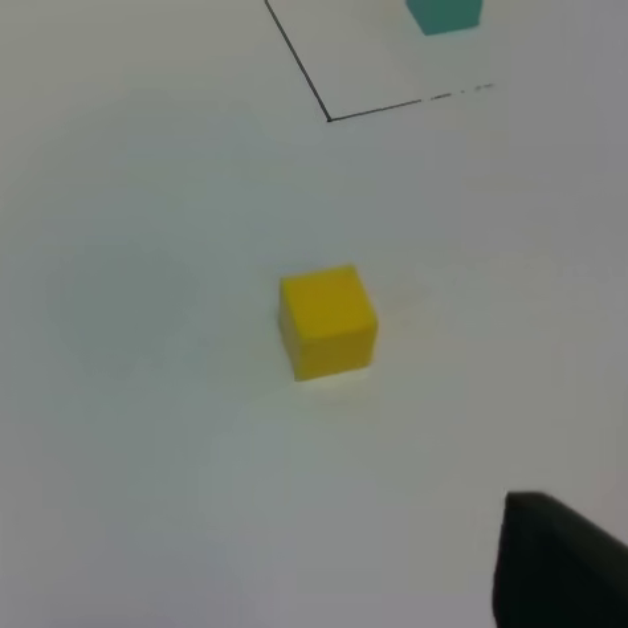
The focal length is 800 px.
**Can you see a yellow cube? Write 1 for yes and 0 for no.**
1

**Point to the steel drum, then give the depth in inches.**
Steel drum not found

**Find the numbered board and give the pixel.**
Numbered board not found

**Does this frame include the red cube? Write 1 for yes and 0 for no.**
0

